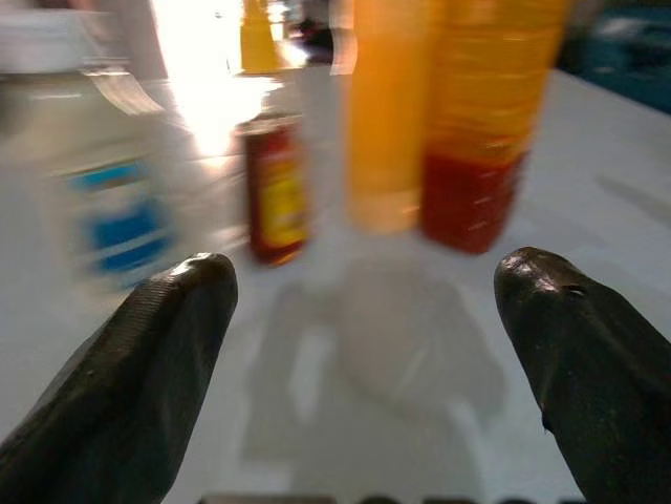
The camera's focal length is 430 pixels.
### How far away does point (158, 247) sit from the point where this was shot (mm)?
228 millimetres.

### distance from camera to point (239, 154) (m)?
0.226 metres.

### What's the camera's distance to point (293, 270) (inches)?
10.3 inches.

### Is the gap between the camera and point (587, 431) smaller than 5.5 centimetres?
No.

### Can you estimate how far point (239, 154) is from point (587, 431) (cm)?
19.9 centimetres.

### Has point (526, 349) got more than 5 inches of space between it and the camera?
No.

